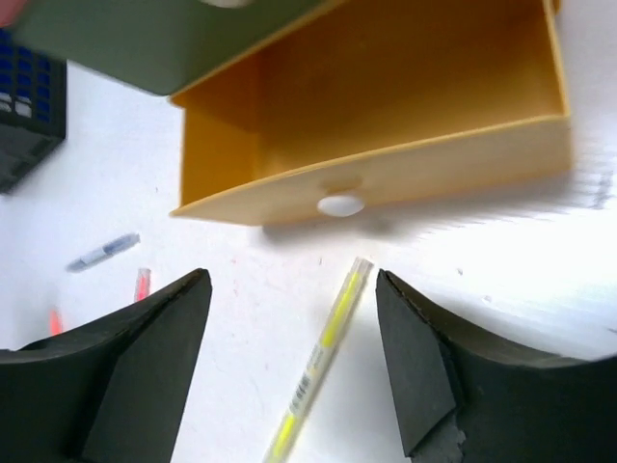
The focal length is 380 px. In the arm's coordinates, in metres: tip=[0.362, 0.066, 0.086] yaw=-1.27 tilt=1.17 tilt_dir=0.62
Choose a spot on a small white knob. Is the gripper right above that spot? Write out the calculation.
Small white knob: at (339, 204)
Spot straight below the gripper: (373, 286)
Gap right in the picture ≈ 0.007 m (measured in the arm's xy plane; from this camera angle, the point appears left of the landing spot)
Gap up in the picture ≈ 0.035 m
Picture right, in the arm's axes = (cos(yaw), sin(yaw)) = (cos(-1.27), sin(-1.27)) = (0.296, -0.955)
Picture up, in the arm's axes = (-sin(yaw), cos(yaw)) = (0.955, 0.296)
Move = gap right × picture right + gap up × picture up = 0.007 × (0.296, -0.955) + 0.035 × (0.955, 0.296) = (0.035, 0.004) m
New position = tip + move = (0.362, 0.066) + (0.035, 0.004) = (0.397, 0.070) m
Distance to move = √(0.035² + 0.004²) = 0.035 m
Lined up (within 0.02 m)? 0.035 ≥ 0.02, so no
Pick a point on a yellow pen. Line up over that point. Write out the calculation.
Yellow pen: at (333, 333)
Spot straight below the gripper: (373, 286)
Gap right in the picture ≈ -0.026 m
Gap up in the picture ≈ -0.026 m
Picture right, in the arm's axes = (cos(yaw), sin(yaw)) = (cos(-1.27), sin(-1.27)) = (0.296, -0.955)
Picture up, in the arm's axes = (-sin(yaw), cos(yaw)) = (0.955, 0.296)
Move = gap right × picture right + gap up × picture up = -0.026 × (0.296, -0.955) + (-0.026) × (0.955, 0.296) = (-0.033, 0.017) m
New position = tip + move = (0.362, 0.066) + (-0.033, 0.017) = (0.329, 0.083) m
Distance to move = √((-0.033)² + 0.017²) = 0.037 m
Lined up to begin with (within 0.02 m)? 0.037 ≥ 0.02, so no
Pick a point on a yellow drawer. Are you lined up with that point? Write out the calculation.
Yellow drawer: at (390, 100)
Spot straight below the gripper: (373, 286)
Gap right in the picture ≈ 0.017 m
Gap up in the picture ≈ 0.099 m
Picture right, in the arm's axes = (cos(yaw), sin(yaw)) = (cos(-1.27), sin(-1.27)) = (0.296, -0.955)
Picture up, in the arm's axes = (-sin(yaw), cos(yaw)) = (0.955, 0.296)
Move = gap right × picture right + gap up × picture up = 0.017 × (0.296, -0.955) + 0.099 × (0.955, 0.296) = (0.100, 0.013) m
New position = tip + move = (0.362, 0.066) + (0.100, 0.013) = (0.462, 0.079) m
Distance to move = √(0.100² + 0.013²) = 0.101 m
Lined up (within 0.02 m)? 0.101 ≥ 0.02, so no
